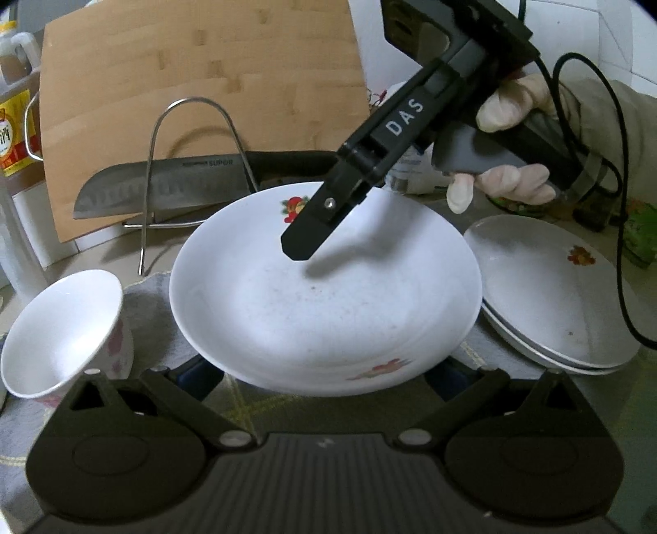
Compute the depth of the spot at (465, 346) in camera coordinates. 18.8 centimeters
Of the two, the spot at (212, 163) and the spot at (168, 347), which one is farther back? The spot at (212, 163)
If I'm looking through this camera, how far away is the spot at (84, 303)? 16.6 centimeters
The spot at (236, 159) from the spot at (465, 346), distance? 23.9 centimeters
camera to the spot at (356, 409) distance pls 15.7 centimeters
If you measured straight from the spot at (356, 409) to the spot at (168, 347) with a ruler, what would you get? 13.1 centimeters
